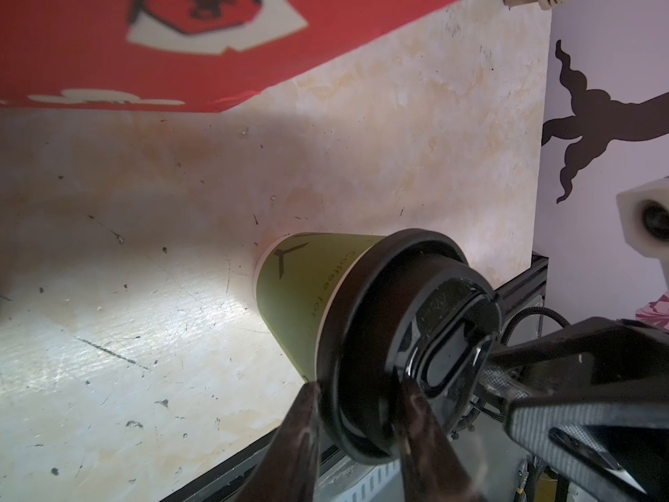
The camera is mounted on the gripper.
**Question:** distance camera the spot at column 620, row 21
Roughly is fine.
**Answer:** 37 centimeters

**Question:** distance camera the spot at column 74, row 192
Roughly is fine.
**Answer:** 13 centimeters

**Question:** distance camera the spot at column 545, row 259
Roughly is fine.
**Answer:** 52 centimeters

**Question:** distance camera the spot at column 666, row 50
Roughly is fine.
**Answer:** 34 centimeters

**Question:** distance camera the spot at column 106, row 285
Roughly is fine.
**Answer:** 15 centimeters

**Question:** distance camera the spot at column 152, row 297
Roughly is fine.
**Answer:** 16 centimeters

